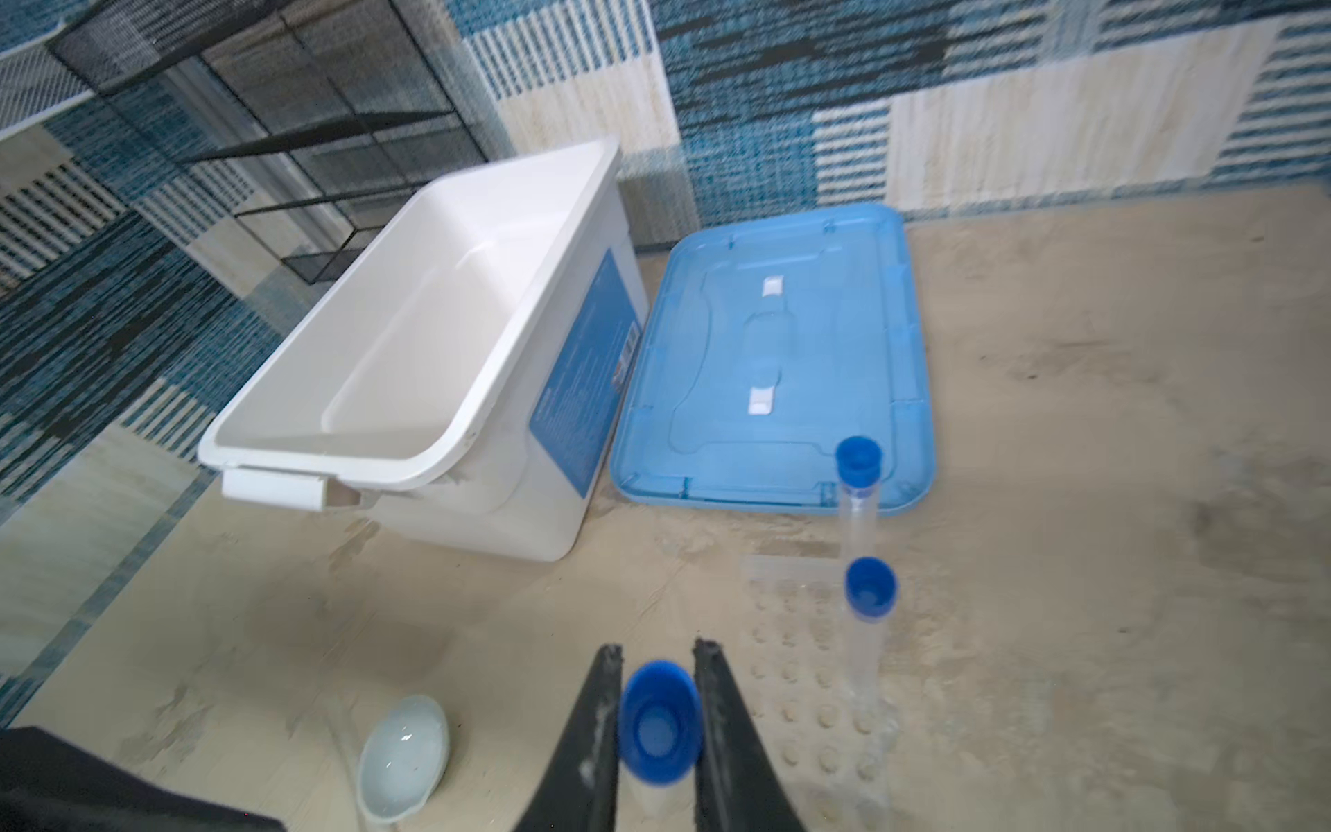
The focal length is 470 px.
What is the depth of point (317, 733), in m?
0.359
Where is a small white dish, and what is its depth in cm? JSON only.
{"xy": [403, 756], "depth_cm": 32.1}
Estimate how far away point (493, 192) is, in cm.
46.8
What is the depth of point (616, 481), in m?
0.390
